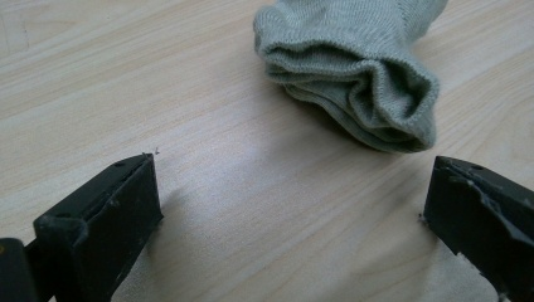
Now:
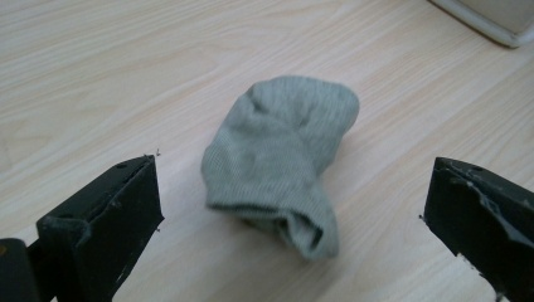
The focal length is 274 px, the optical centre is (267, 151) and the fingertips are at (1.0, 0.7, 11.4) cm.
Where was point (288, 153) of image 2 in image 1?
[372, 0]
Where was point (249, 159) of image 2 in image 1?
[318, 11]
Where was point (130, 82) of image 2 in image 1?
out of view
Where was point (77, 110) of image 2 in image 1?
out of view
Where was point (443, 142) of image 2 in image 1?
out of view
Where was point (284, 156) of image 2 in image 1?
[366, 3]
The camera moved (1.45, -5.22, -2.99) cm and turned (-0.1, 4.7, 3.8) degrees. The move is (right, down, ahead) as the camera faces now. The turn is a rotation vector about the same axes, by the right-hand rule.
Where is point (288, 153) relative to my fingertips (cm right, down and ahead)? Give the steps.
Match in image 1: (372, 0)
Lens distortion: small
Without the rotation = (372, 0) rotated by (0.1, -4.7, -3.8) degrees = (337, -2)
Shift in y = -2 - 153 = -155 px
Pixels from centre = -2 - 151 = -153 px
Depth = (focal length × move down - pixels from centre × move ahead) / shift = (274 × (-5.22) - (-153) × (-2.99)) / (-155) = (-1430.28 - 457.47) / (-155) = -1887.75 / (-155) = 12.2 cm
Right of the camera = (x - centre x) × depth / focal length = (288 - 267) × 12.2 / 274 = 0.9 cm
Down from the camera = (y - centre y) × depth / focal length = (153 - 151) × 12.2 / 274 = 0.1 cm
Offset = (right, down, depth) - fingertips = (0.9, 0.1, 12.2) - (1.0, 0.7, 11.4) = (-0.1, -0.6, 0.8) cm
Would closing now pinch that exact spot? maybe
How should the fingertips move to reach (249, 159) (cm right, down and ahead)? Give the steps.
Match in image 1: (318, 11)
Lens distortion: small
Without the rotation = (318, 11) rotated by (0.1, -4.7, -3.8) degrees = (286, 10)
Shift in y = 10 - 159 = -149 px
Pixels from centre = 10 - 151 = -141 px
Depth = (focal length × move down - pixels from centre × move ahead) / shift = (274 × (-5.22) - (-141) × (-2.99)) / (-149) = (-1430.28 - 421.59) / (-149) = -1851.87 / (-149) = 12.4 cm
Right of the camera = (x - centre x) × depth / focal length = (249 - 267) × 12.4 / 274 = -0.8 cm
Down from the camera = (y - centre y) × depth / focal length = (159 - 151) × 12.4 / 274 = 0.4 cm
Offset = (right, down, depth) - fingertips = (-0.8, 0.4, 12.4) - (1.0, 0.7, 11.4) = (-1.8, -0.3, 1.0) cm
Would closing now pinch that exact spot? maybe
